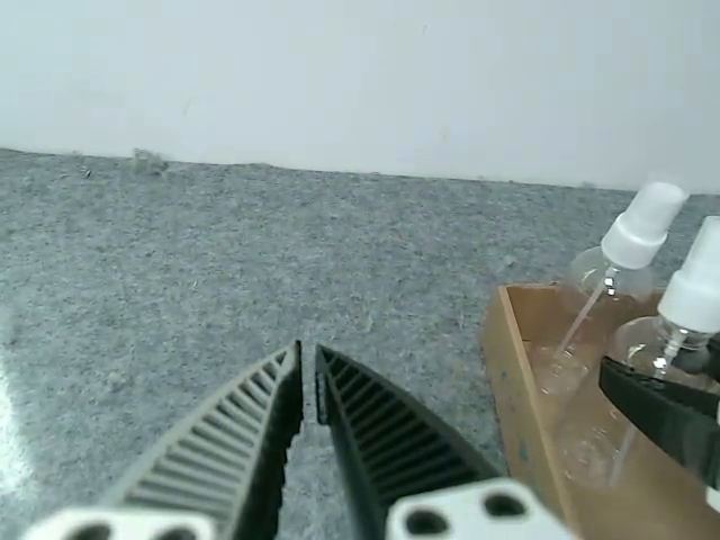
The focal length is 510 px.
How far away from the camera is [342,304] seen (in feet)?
1.467

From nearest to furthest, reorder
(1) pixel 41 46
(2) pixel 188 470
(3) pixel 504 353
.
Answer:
1. (2) pixel 188 470
2. (3) pixel 504 353
3. (1) pixel 41 46

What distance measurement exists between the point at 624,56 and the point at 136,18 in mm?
457

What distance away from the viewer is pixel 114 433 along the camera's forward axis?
354 mm

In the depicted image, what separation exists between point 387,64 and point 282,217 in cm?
18.1

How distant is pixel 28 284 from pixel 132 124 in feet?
0.690

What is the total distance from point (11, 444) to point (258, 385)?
328mm

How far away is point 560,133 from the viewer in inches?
21.09

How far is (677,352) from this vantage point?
0.840 feet

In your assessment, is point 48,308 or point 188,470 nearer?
point 188,470

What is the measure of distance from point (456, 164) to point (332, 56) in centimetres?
17.7

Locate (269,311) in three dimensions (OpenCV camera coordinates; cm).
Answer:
(-7.8, 3.1, 43.8)

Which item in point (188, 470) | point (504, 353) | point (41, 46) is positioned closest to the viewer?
point (188, 470)

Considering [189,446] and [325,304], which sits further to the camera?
[325,304]

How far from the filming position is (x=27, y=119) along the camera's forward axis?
0.553 meters

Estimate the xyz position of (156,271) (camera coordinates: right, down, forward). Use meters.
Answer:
(-0.182, -0.003, 0.456)

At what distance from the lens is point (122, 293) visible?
43.6 centimetres

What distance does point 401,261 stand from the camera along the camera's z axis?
0.479 metres

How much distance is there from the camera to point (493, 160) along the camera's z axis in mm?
562

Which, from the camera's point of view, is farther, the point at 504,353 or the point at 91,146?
the point at 91,146

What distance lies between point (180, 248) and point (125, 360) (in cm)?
12.5

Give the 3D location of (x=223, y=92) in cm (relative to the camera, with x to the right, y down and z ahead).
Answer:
(-14.1, -18.8, 52.5)

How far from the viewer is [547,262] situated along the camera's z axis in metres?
0.483
